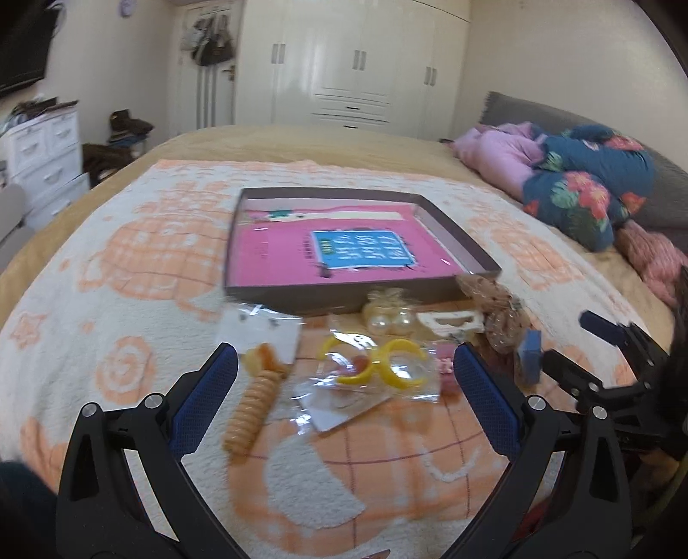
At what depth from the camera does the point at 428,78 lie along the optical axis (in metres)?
2.180

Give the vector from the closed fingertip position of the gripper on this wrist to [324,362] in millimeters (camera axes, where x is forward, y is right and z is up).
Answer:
(38, -12, -24)

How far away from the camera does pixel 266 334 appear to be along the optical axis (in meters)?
0.190

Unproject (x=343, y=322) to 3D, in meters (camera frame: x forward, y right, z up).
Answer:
(0.233, 0.000, -0.043)

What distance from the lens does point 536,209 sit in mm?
631

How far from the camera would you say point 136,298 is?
207 mm

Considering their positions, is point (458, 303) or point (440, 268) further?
point (440, 268)

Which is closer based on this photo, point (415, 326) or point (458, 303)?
point (415, 326)

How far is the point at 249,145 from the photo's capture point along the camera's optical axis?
81.5cm

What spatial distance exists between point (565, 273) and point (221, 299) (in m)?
0.559

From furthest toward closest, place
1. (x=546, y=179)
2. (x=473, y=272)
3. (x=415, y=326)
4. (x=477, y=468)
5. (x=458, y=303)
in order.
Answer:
1. (x=546, y=179)
2. (x=473, y=272)
3. (x=458, y=303)
4. (x=415, y=326)
5. (x=477, y=468)

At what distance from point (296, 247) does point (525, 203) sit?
75.3 centimetres

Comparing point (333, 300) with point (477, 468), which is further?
point (333, 300)

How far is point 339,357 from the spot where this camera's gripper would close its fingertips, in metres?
0.040

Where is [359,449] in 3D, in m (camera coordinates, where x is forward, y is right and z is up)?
(0.141, 0.010, -0.110)

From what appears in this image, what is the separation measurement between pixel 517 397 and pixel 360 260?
10.12 inches

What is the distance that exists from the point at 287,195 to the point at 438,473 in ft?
1.274

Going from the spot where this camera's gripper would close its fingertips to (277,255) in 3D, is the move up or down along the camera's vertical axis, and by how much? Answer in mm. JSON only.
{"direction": "up", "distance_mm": 56}

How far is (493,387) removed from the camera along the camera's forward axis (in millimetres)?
73

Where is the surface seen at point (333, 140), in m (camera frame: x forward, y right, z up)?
(1.041, -0.044, 0.575)

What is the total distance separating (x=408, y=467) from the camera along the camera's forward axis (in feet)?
0.430

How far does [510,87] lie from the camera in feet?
5.155

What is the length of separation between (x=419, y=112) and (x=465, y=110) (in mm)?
521

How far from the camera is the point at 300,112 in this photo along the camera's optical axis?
2.261 m

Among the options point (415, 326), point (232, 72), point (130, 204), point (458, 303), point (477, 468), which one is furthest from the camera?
point (232, 72)

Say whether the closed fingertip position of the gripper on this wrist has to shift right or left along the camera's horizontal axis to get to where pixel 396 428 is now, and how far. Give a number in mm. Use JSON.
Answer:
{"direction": "right", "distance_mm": 36}

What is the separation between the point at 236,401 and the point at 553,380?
28.2 centimetres
